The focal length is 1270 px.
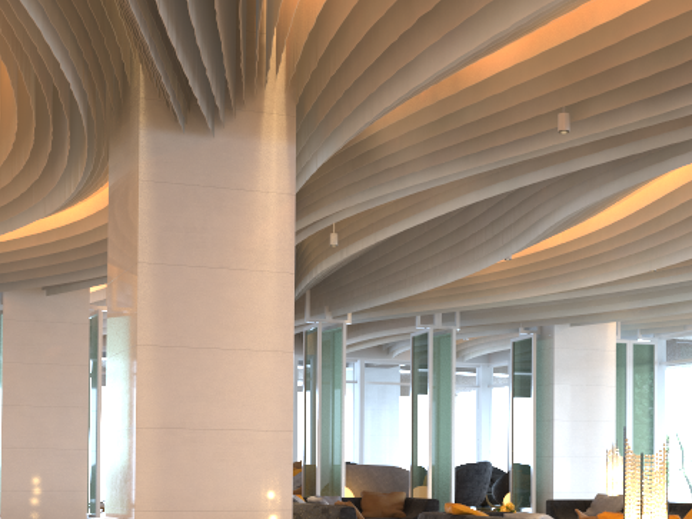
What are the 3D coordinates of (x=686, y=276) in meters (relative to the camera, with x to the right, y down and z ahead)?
(4.50, 0.23, 16.80)

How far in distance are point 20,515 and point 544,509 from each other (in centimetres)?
892

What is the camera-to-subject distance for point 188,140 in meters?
10.00

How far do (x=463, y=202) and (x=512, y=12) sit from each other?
4.94 m

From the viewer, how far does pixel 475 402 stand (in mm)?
29703

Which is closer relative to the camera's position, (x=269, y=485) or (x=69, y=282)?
(x=269, y=485)

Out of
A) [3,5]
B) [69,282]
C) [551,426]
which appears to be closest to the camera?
[3,5]

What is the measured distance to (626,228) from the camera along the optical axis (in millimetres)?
15228

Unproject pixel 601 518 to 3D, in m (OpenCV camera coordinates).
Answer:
(1.67, 1.68, 8.12)

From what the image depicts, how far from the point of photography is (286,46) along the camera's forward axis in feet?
33.9

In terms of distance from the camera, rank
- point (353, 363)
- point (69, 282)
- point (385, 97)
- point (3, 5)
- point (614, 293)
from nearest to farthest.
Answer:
point (3, 5)
point (385, 97)
point (69, 282)
point (614, 293)
point (353, 363)

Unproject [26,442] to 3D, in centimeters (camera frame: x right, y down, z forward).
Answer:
(-468, 267, 1846)

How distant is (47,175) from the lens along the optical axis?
40.9 ft

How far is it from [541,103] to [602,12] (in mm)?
1296

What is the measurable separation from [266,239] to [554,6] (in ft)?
10.7

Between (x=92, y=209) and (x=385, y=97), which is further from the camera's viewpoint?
(x=92, y=209)

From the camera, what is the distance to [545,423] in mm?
21918

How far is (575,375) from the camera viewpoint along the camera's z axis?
72.0 feet

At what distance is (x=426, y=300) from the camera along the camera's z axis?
65.5 feet

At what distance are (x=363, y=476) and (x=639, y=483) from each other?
16622 millimetres

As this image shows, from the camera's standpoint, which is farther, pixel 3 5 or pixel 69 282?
pixel 69 282

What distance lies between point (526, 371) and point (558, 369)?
68cm

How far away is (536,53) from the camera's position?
9.34 meters
